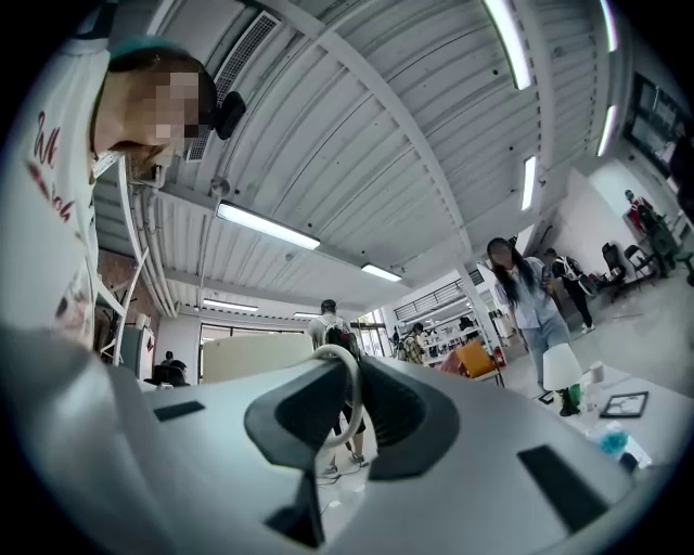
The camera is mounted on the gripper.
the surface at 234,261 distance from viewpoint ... 2.54 m
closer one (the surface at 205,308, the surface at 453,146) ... The surface at 453,146
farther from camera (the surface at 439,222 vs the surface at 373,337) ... The surface at 373,337
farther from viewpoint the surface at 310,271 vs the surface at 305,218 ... The surface at 310,271
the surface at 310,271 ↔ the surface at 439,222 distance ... 2.70 m
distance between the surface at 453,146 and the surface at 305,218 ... 2.17 m
